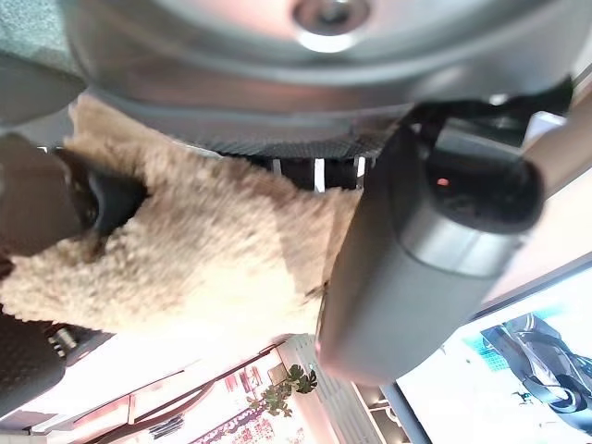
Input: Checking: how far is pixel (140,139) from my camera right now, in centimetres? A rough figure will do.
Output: Close to 9 cm.
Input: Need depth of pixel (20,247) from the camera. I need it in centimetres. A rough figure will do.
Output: About 7 cm.
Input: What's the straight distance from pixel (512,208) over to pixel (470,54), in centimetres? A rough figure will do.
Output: Approximately 3 cm.
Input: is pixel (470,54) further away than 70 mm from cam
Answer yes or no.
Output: no
